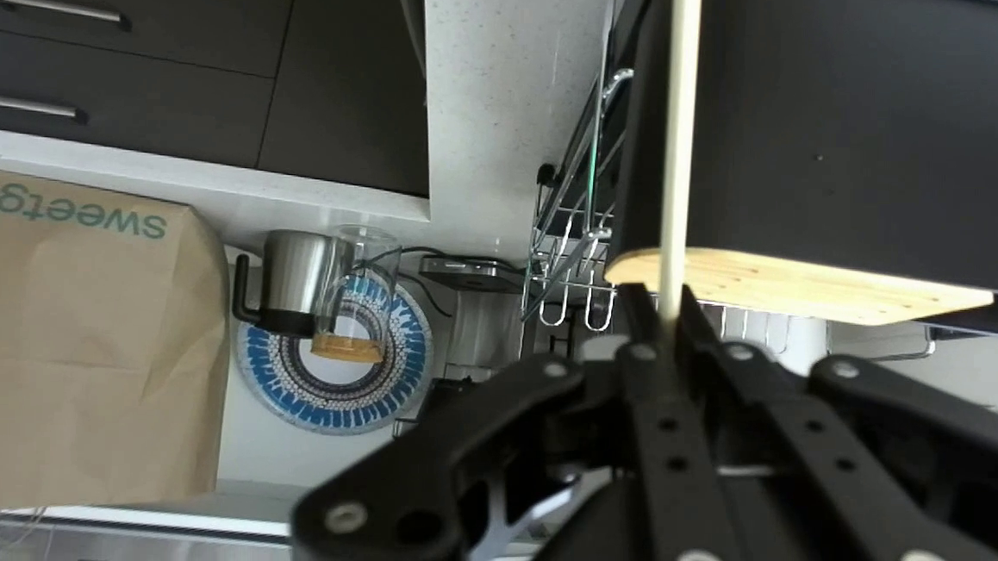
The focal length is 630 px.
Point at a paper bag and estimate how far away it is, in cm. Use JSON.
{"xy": [105, 342], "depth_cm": 98.2}
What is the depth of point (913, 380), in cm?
11.7
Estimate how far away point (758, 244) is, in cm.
18.6
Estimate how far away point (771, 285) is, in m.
0.21
